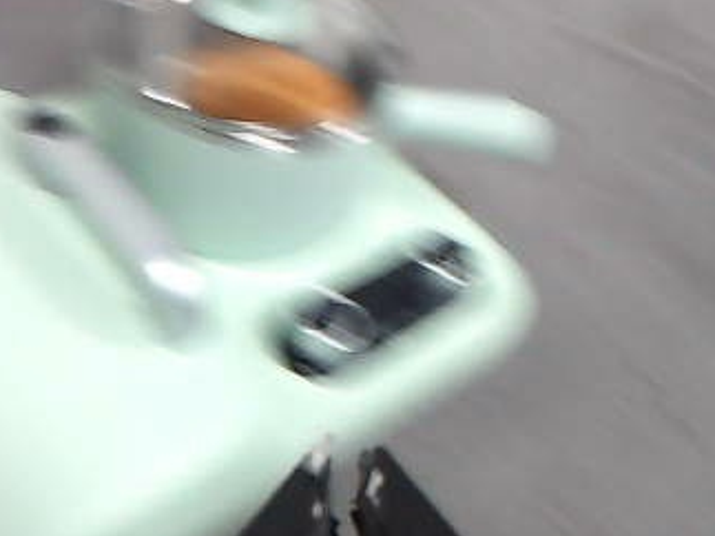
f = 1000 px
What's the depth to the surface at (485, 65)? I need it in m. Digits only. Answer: 0.787
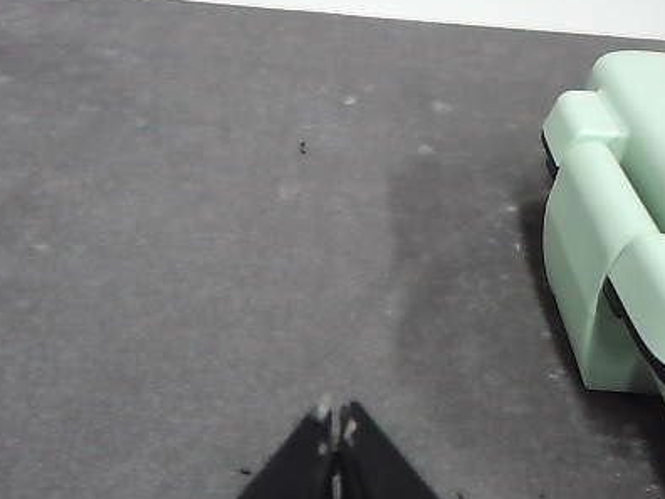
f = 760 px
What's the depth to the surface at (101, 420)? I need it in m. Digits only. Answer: 0.274
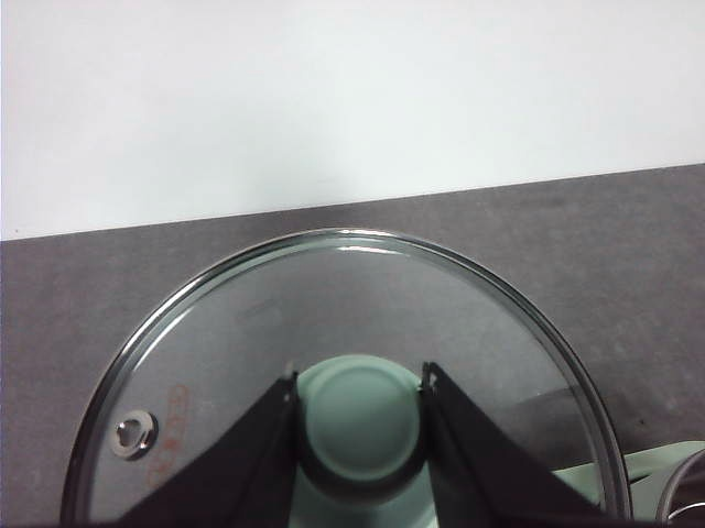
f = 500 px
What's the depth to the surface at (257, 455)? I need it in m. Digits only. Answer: 0.083
